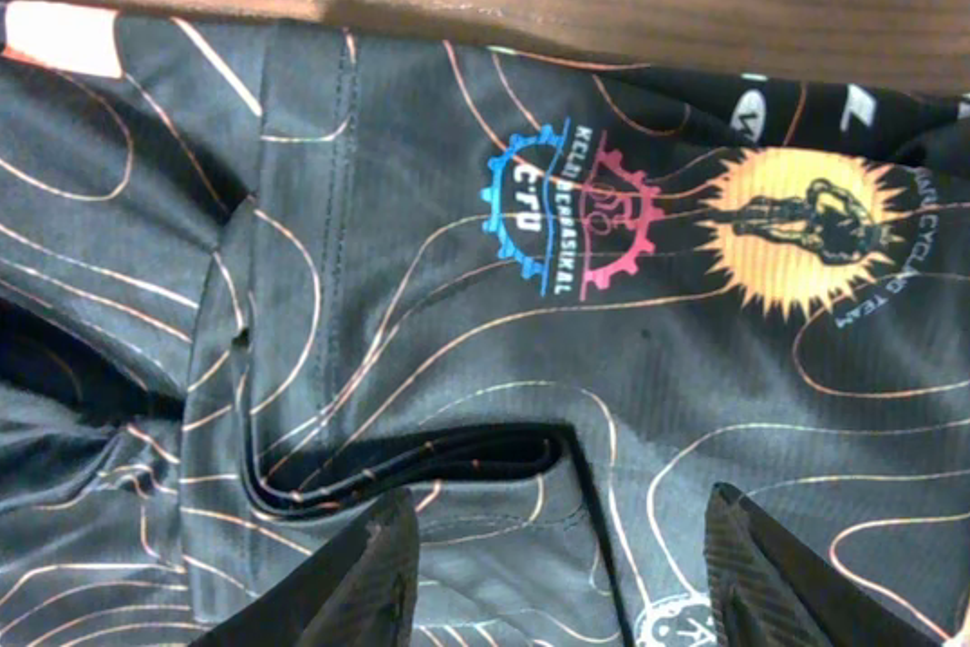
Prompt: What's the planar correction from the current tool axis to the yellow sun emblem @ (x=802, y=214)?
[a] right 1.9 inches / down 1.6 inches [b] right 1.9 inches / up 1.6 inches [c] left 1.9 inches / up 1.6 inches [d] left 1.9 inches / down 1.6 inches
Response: [b] right 1.9 inches / up 1.6 inches

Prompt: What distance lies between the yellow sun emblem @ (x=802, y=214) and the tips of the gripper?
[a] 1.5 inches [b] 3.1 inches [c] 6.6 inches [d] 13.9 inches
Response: [b] 3.1 inches

